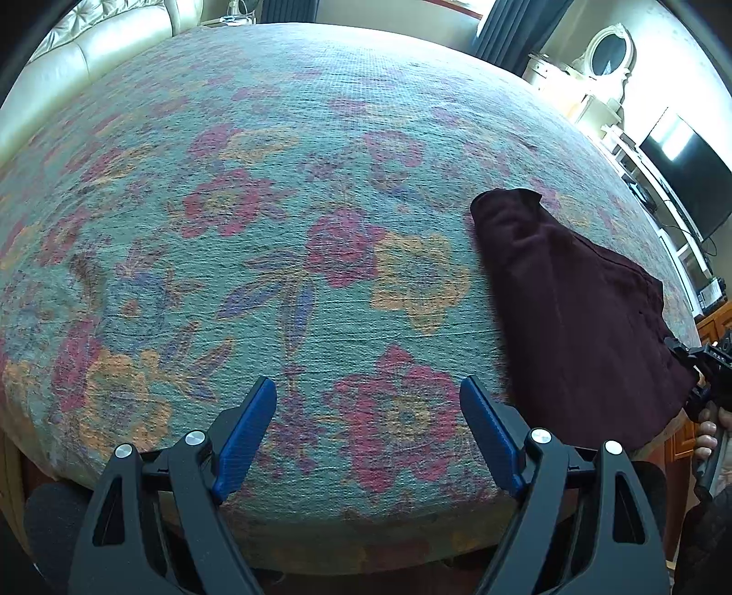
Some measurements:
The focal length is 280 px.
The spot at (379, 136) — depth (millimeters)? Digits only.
270
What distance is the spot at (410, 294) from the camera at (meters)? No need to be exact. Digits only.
0.18
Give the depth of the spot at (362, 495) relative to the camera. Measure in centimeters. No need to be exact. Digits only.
12
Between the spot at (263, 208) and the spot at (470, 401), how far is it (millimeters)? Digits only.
185
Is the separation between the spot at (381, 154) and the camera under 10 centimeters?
No
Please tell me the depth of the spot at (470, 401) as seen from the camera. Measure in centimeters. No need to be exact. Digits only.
10
